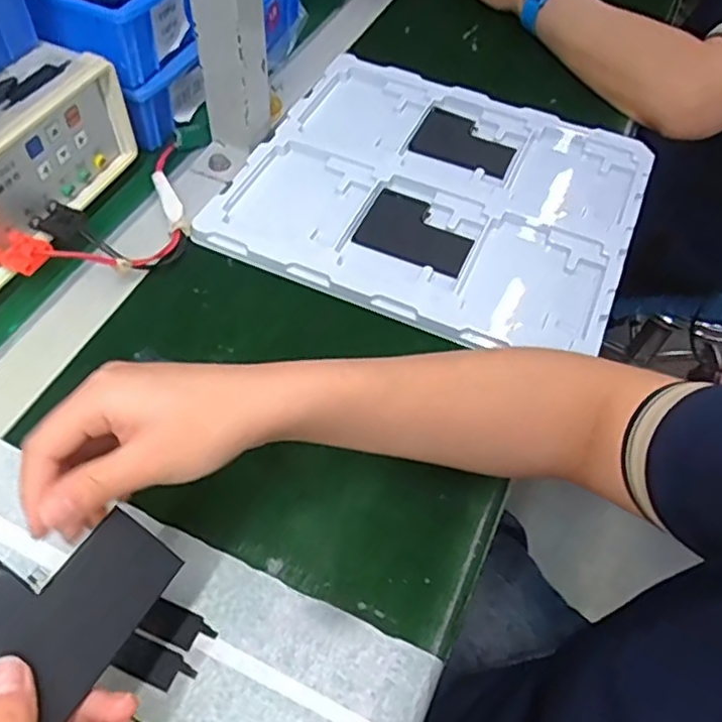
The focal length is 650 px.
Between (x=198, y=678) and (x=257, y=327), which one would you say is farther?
(x=257, y=327)

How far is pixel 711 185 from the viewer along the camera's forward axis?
2.482 feet

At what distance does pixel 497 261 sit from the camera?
0.501m

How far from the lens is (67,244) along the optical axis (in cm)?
46.9

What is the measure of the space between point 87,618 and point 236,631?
9.8 centimetres

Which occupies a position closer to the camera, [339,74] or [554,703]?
[554,703]

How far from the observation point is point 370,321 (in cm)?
47.9

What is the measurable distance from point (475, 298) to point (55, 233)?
0.308 meters

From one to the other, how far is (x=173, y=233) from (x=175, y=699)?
0.327 metres

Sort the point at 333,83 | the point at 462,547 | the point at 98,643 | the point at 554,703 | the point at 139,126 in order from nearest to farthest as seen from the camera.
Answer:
the point at 98,643 < the point at 554,703 < the point at 462,547 < the point at 139,126 < the point at 333,83

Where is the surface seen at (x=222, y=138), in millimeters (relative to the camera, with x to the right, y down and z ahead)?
(-121, -193, 564)

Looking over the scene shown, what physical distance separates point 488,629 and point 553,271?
30.8cm

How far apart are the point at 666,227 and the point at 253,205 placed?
0.591 m

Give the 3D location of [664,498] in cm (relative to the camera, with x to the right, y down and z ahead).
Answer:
(15.0, 6.8, 32.1)

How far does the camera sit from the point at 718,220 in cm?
81.9

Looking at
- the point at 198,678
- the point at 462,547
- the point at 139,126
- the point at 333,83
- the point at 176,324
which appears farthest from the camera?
the point at 333,83

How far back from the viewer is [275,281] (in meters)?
0.492

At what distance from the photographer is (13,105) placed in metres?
0.436

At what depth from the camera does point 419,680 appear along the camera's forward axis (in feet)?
1.128

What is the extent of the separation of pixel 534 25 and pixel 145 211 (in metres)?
0.450

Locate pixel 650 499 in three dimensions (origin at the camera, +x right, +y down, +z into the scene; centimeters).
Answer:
(14.7, 7.0, 32.9)

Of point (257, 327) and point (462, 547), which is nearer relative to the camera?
point (462, 547)

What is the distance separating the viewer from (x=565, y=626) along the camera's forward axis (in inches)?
22.81
